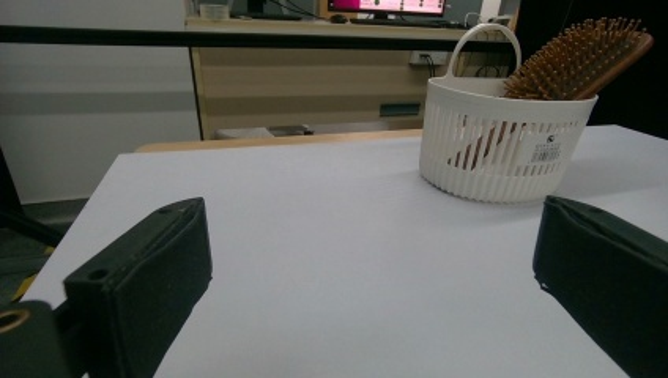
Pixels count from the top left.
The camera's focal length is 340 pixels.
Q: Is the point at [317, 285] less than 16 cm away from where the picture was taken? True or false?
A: false
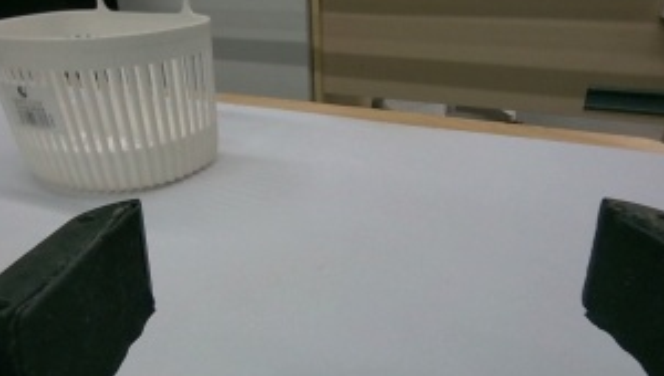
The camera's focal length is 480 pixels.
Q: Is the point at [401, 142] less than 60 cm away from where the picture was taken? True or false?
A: true
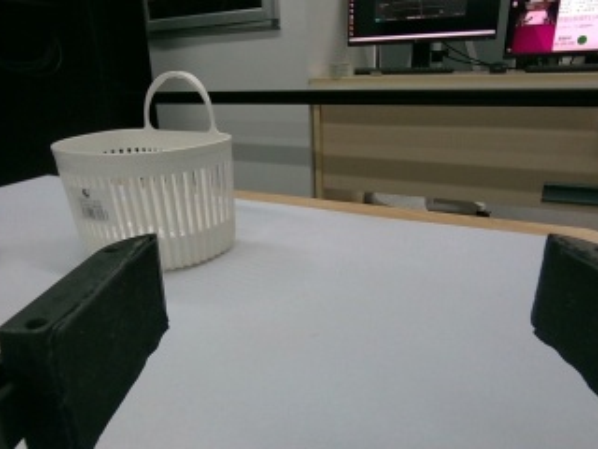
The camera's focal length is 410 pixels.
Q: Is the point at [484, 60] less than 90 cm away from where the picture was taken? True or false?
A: false
